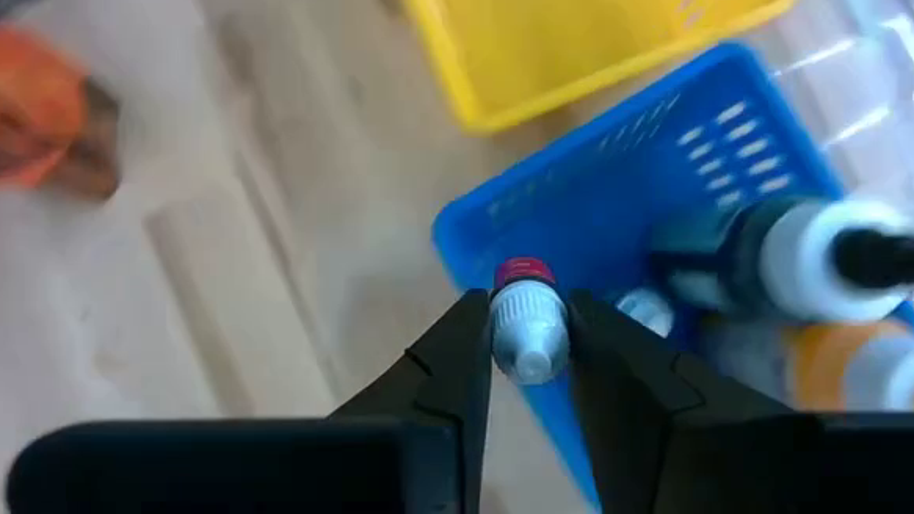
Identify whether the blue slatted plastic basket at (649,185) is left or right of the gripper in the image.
right
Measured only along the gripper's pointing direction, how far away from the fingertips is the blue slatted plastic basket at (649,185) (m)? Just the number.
0.104
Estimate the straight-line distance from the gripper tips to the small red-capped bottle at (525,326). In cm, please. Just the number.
1.8
